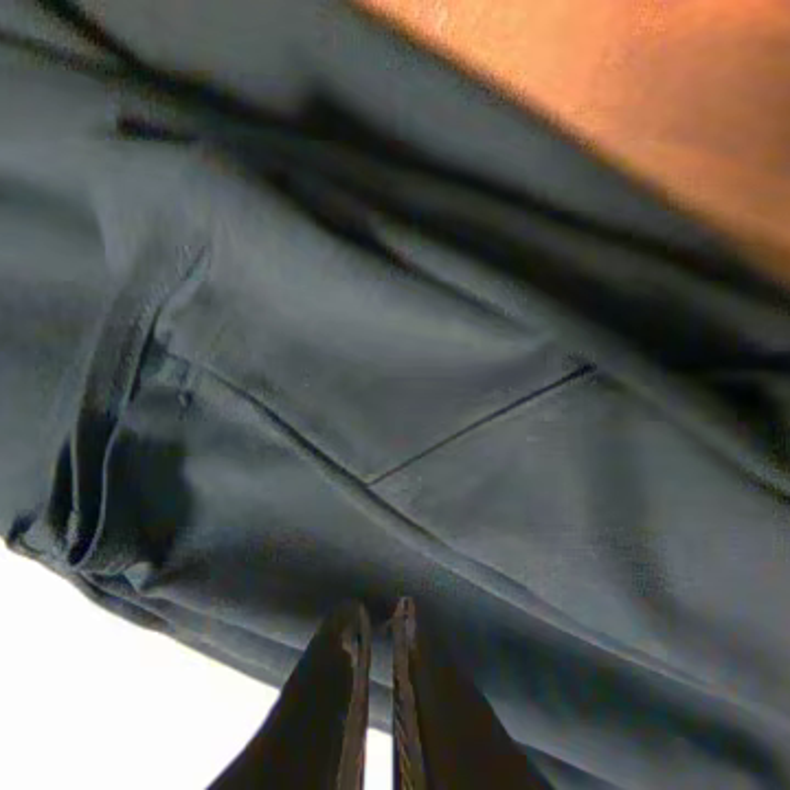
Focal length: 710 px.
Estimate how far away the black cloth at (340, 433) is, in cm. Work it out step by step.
Physical span ~ 17.1 cm
Edge pixels: (217, 656), (518, 111)
Span in pixels = sqrt((518 - 217)**2 + (656 - 111)**2) = 623 px
Distance = focal length * physical span / span in pixels = 710 * 17.1 / 623 = 19.5 cm
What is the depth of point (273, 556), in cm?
19.4
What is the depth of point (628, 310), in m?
0.166
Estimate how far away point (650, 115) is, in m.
0.158
